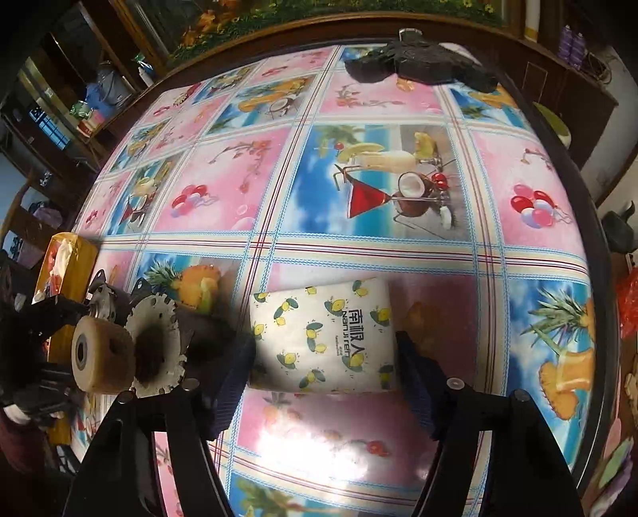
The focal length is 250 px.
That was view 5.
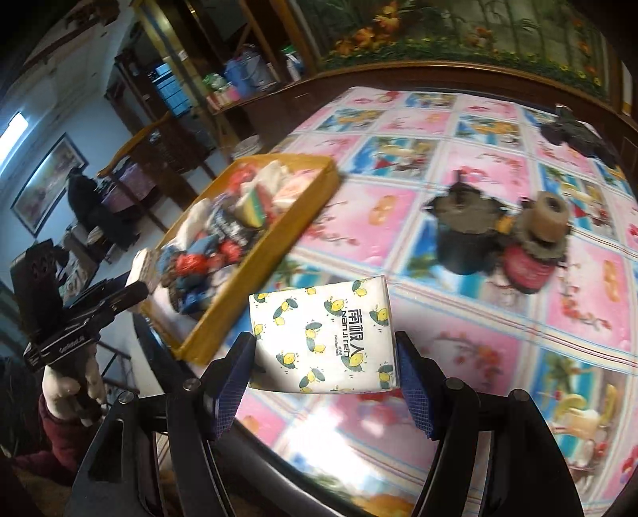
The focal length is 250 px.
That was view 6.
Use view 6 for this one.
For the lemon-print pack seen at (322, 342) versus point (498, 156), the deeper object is point (498, 156).
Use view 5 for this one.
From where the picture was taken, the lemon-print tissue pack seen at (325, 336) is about 4.1 in away.
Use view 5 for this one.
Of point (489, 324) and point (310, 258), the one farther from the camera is point (310, 258).
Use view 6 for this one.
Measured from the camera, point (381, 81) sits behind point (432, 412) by 37.4 in.
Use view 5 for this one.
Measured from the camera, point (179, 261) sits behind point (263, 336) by 2.2 in.
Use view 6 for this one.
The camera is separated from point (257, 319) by 4.7 in.
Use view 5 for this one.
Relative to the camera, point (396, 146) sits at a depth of 6.6 in.
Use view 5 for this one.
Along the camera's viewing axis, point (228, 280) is 5.9 in out.
